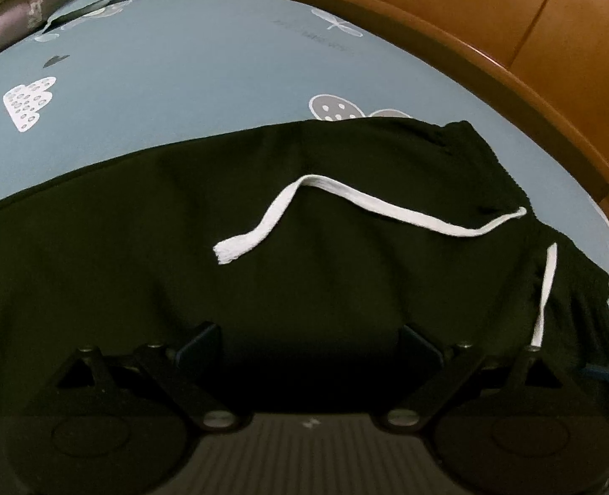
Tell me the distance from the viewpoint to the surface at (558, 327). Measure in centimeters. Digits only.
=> 18.4
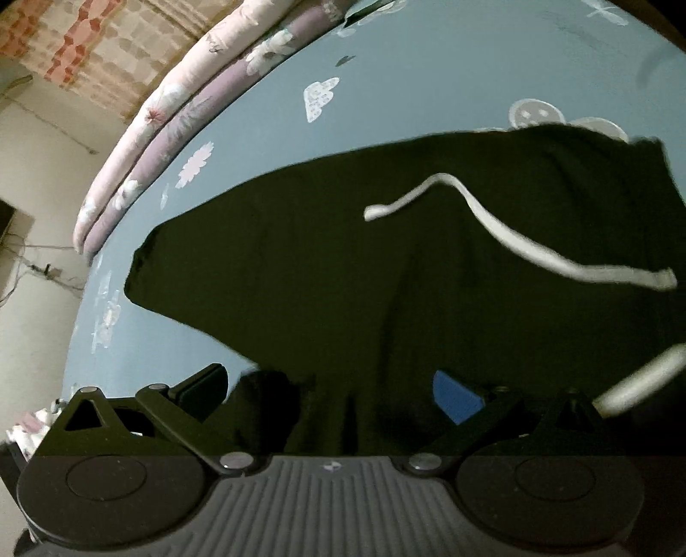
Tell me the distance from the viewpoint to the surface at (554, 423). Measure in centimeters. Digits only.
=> 6.5
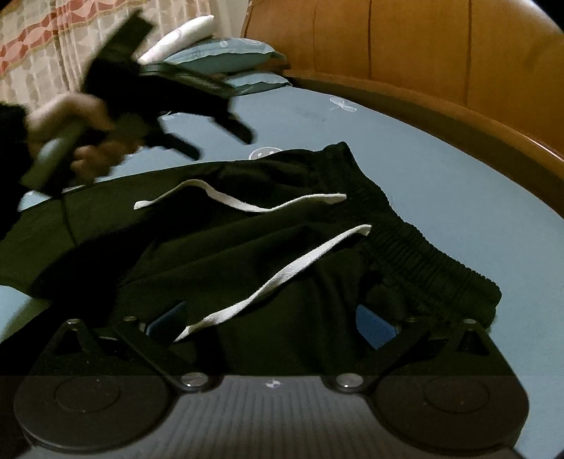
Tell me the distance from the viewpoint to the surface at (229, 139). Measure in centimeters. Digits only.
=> 44.0
